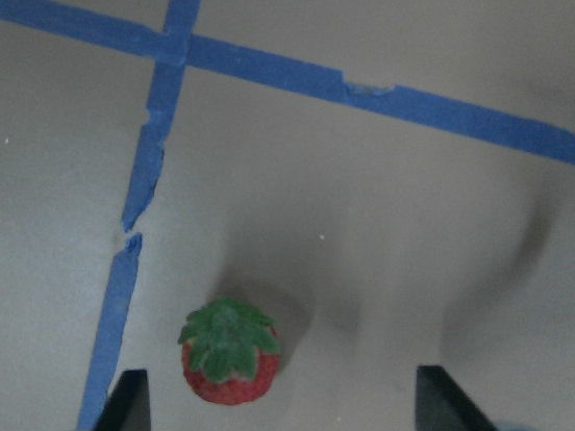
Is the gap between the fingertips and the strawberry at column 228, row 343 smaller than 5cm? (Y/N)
Y.
